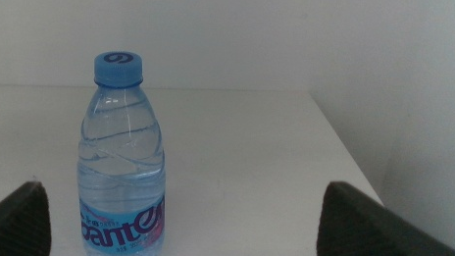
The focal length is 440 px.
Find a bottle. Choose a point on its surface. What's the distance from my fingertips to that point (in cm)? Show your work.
Where the fingertips would meet: pixel (186, 215), depth ≈ 11.9 cm
Bottle: pixel (121, 172), depth ≈ 31.3 cm
Forward = object depth - fingertip depth = 31.3 - 11.9 = 19.4 cm
Right of the fingertips ≈ -3.5 cm
Down from the fingertips ≈ 2.1 cm
Straight-line distance = √(forward² + right² + down²) = √(19.4² + (-3.5)² + 2.1²) = 19.8 cm
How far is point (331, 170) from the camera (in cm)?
49.3
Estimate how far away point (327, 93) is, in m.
0.67
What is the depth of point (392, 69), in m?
0.65
